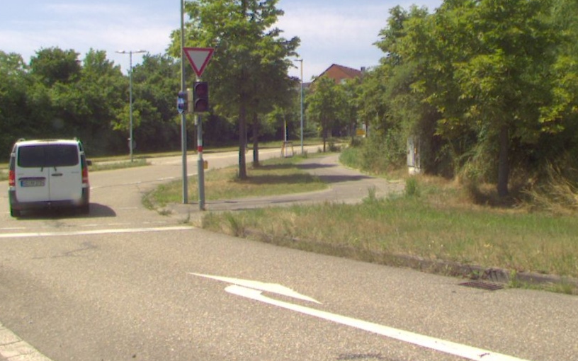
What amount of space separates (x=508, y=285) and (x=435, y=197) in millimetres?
9821

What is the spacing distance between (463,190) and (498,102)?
9.12ft

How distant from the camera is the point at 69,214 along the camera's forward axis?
17.4 m

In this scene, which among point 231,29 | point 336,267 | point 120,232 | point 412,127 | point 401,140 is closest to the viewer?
point 336,267

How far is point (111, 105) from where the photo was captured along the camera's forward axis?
73916 mm

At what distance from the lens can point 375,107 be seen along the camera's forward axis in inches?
1167

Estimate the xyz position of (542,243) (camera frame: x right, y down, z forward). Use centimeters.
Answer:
(354, 85, 972)

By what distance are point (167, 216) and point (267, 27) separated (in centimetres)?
1167

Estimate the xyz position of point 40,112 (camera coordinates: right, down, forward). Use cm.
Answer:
(-2354, -620, 6585)

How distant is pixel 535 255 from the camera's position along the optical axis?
876cm

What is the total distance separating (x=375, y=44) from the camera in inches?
1160

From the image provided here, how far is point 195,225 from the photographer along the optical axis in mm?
14340

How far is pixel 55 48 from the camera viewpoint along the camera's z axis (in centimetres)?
7720

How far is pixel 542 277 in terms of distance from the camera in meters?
7.87

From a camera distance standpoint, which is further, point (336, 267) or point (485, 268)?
point (336, 267)

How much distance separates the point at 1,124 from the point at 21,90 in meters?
3.53

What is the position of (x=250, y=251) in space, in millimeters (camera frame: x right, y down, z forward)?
(-601, 1050, 10767)

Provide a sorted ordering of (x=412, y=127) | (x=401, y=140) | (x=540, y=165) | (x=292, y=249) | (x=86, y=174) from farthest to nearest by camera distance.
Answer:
(x=401, y=140)
(x=412, y=127)
(x=540, y=165)
(x=86, y=174)
(x=292, y=249)

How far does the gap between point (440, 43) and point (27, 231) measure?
10399 mm

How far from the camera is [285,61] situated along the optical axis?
29521mm

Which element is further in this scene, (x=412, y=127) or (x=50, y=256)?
(x=412, y=127)

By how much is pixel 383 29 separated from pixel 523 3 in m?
14.5

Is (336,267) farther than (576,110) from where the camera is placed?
No
